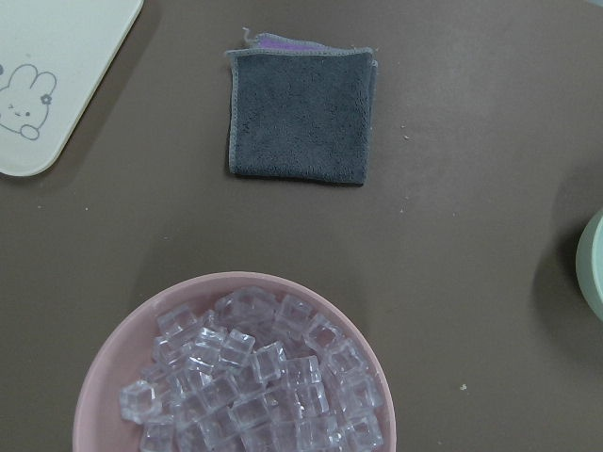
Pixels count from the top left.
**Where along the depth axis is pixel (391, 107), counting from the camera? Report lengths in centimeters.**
40.1 centimeters

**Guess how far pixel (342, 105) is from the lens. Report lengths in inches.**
15.3 inches

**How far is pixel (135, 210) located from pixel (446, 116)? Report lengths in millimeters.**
294 millimeters

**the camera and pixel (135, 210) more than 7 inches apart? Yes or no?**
yes

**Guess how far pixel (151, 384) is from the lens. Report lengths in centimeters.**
31.6 centimeters

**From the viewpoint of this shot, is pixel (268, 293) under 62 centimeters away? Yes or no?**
yes

